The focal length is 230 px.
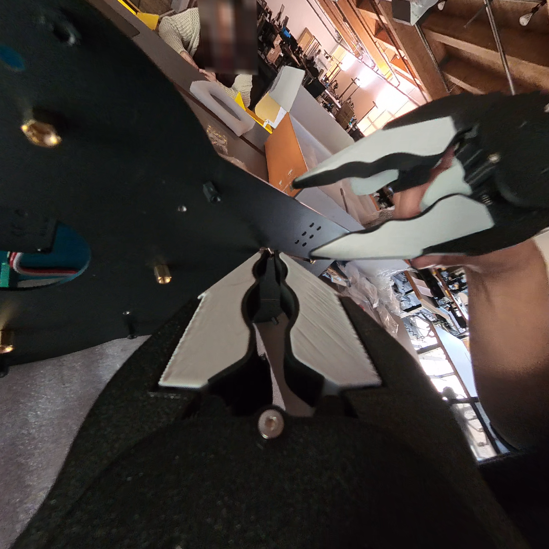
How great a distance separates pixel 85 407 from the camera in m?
0.13

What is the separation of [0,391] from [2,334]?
3.5 cm

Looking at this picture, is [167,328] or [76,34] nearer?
[76,34]

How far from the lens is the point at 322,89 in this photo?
15.105ft

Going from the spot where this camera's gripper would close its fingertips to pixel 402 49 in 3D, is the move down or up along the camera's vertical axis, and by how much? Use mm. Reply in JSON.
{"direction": "up", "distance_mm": 4796}

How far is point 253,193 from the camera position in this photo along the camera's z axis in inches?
4.49

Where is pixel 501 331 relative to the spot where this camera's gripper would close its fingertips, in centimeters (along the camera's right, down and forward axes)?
(22.3, 7.0, 7.3)

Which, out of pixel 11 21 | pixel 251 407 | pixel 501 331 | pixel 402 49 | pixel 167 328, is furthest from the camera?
pixel 402 49

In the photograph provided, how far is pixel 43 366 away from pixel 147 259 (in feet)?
0.29

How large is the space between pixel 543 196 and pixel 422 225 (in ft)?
0.20

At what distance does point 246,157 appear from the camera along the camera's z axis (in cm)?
44.7

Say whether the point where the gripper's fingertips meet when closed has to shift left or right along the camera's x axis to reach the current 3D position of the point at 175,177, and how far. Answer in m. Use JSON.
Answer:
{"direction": "left", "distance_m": 0.038}

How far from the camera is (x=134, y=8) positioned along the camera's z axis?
1126 millimetres

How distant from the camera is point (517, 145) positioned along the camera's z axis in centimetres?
13.1

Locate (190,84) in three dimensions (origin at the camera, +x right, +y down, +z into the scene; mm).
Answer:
(-167, -377, 458)

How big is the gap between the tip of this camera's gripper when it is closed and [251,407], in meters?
0.13

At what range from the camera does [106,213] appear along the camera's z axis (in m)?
0.09

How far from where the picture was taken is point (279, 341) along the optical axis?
0.25 meters

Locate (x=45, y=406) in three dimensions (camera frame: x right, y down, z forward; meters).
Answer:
(-0.118, 0.068, 0.118)

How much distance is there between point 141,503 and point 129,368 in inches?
1.38

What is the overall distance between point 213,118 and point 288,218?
1.382 ft

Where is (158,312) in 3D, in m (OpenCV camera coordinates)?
(-0.075, 0.025, 0.149)

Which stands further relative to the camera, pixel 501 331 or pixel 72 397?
pixel 501 331

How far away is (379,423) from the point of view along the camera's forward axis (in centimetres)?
5.5

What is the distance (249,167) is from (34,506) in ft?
1.49

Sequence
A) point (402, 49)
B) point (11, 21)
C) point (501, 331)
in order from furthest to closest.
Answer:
point (402, 49), point (501, 331), point (11, 21)

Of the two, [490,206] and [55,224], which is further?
[490,206]
